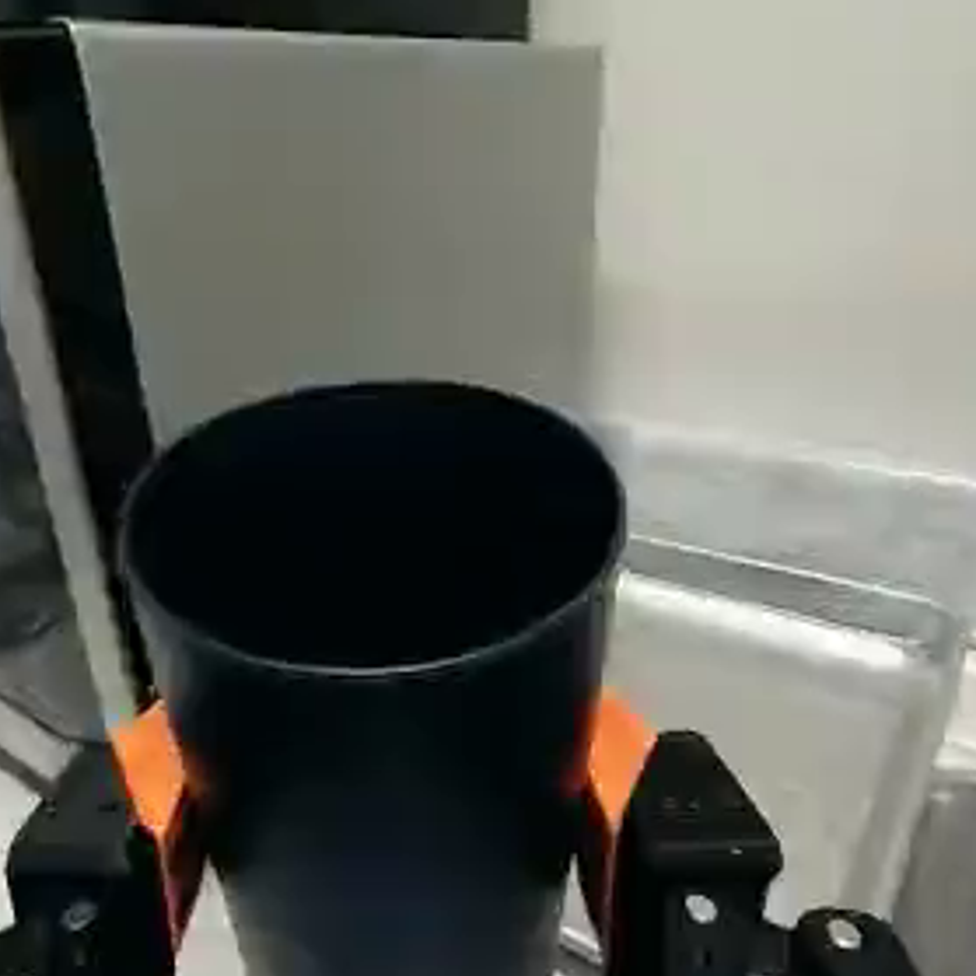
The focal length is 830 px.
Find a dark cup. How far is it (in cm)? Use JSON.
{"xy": [369, 568], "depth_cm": 18.3}
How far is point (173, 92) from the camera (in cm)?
24.9
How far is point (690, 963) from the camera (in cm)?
11.4
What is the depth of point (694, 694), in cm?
45.9
